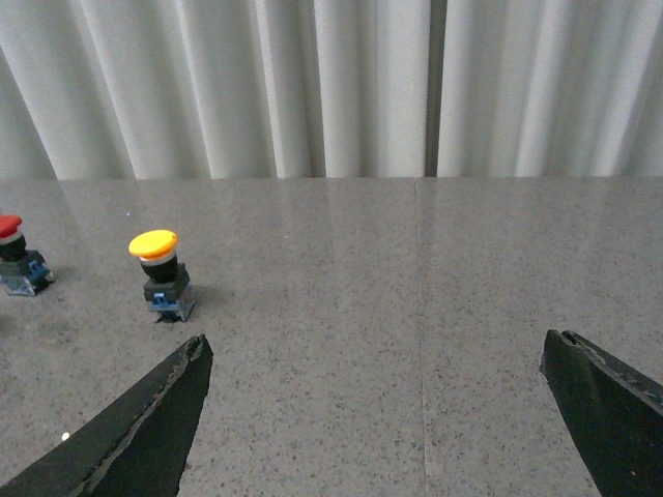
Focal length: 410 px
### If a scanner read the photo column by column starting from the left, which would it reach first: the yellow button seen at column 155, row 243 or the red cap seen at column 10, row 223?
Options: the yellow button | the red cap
the red cap

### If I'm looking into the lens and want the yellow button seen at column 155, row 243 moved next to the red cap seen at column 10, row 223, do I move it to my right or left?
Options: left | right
right

